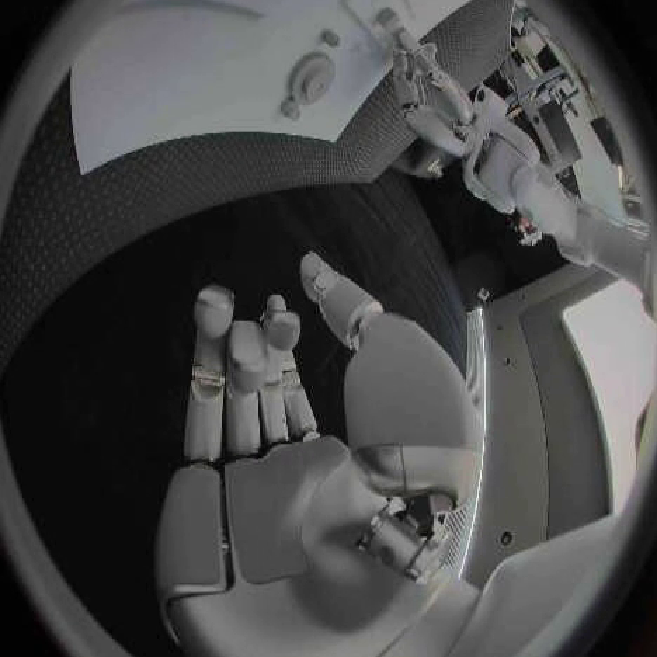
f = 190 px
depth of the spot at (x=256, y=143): 20.2 cm.
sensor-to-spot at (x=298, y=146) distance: 26.7 cm.
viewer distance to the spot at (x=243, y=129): 16.7 cm.
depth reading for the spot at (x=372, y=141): 40.3 cm.
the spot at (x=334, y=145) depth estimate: 32.9 cm.
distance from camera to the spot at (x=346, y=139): 33.3 cm.
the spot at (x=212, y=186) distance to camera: 20.9 cm.
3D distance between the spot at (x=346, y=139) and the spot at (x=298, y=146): 13.6 cm.
